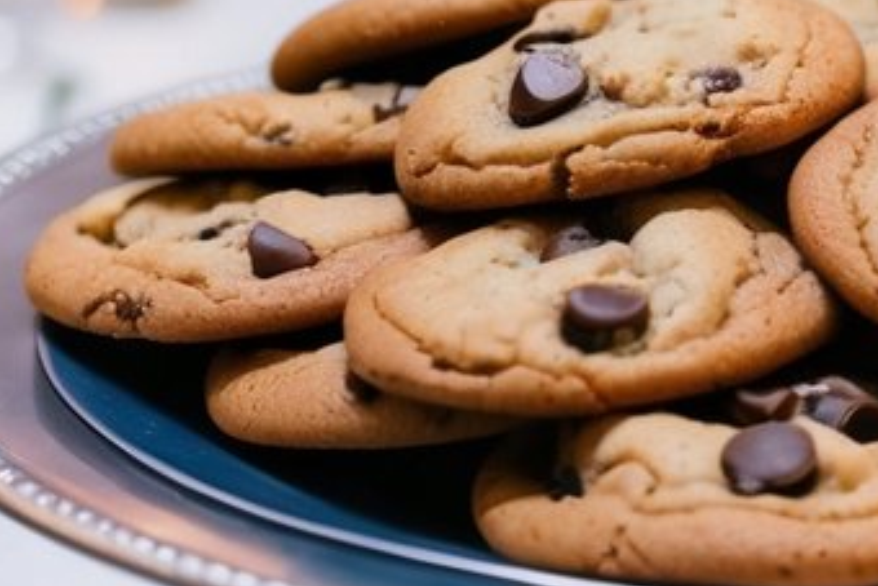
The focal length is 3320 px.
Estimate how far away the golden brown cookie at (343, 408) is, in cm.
69.7
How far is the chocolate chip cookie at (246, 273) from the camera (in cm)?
74.7
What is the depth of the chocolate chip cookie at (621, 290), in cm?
69.4
